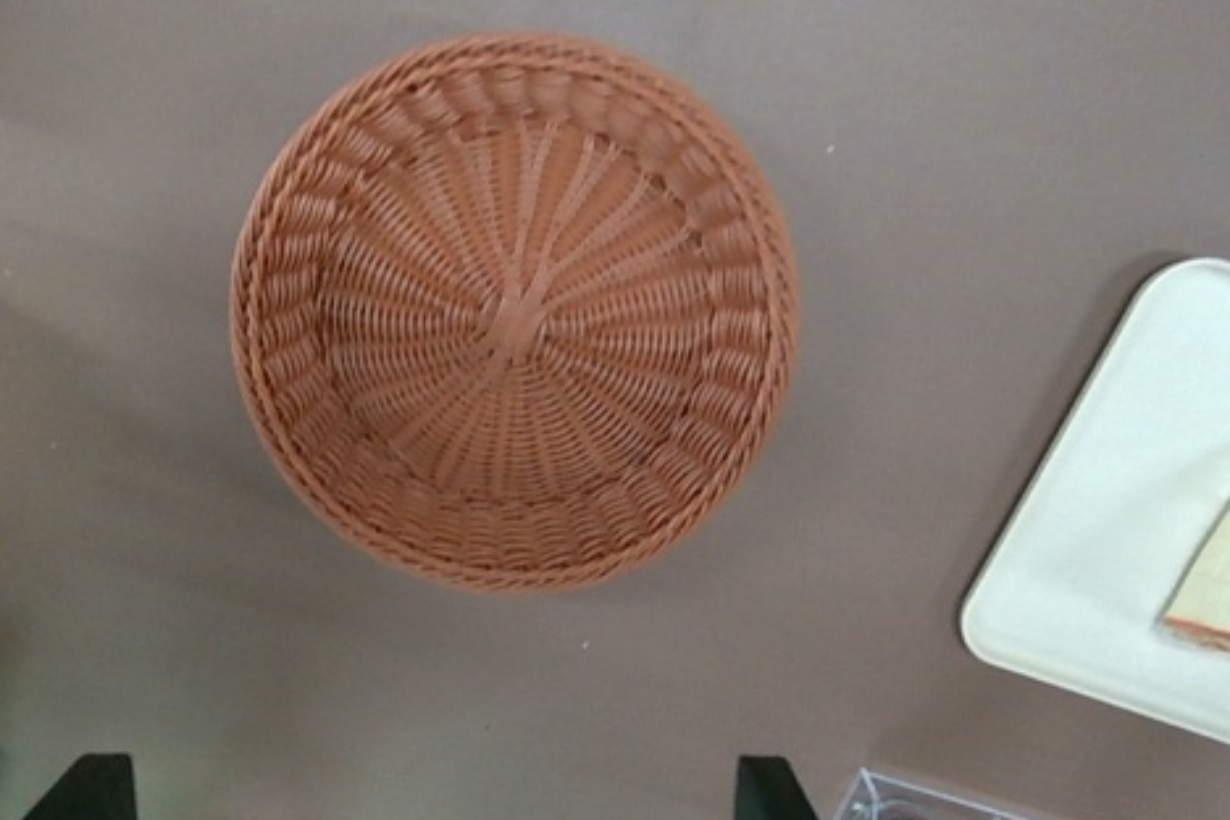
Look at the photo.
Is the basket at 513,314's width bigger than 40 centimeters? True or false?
false
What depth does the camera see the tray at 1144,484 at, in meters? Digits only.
0.60
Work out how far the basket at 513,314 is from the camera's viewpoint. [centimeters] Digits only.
57
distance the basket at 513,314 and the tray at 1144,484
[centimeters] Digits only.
39
